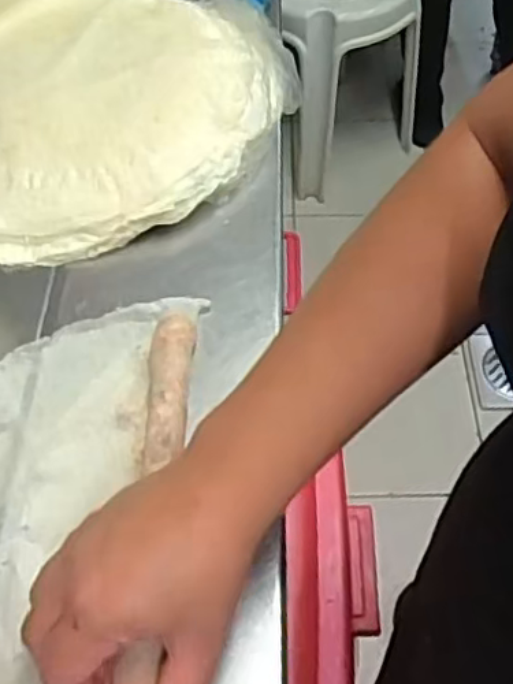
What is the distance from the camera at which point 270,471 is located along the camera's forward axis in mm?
339

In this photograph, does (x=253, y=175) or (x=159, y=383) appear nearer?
(x=159, y=383)

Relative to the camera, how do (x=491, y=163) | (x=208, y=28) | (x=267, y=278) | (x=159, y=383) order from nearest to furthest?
1. (x=491, y=163)
2. (x=159, y=383)
3. (x=267, y=278)
4. (x=208, y=28)

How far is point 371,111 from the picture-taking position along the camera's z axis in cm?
193.0

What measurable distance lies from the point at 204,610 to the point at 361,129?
4.769ft

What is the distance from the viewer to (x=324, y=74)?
1400 mm

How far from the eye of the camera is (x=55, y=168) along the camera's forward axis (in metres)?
0.52

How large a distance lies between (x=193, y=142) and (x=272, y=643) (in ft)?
1.02

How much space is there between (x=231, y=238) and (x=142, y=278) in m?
0.07

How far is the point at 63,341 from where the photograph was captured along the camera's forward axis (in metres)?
0.48

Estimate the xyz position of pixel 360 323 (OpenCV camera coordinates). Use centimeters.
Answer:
(4.5, -0.9, 33.8)

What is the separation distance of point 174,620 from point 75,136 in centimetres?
33.0

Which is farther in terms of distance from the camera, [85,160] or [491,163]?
[85,160]

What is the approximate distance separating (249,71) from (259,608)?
0.36 meters

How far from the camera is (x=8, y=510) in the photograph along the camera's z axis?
1.406ft

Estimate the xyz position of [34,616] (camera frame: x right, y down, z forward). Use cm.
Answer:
(-9.2, 11.3, 35.9)

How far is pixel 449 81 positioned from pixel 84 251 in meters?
1.71

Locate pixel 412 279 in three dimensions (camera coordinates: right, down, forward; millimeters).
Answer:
(67, -27, 332)

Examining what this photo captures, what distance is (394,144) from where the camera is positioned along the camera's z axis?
1.69 meters

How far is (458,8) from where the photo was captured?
6.363ft

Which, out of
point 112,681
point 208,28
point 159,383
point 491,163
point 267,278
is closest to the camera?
point 491,163

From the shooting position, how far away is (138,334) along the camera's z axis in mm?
485
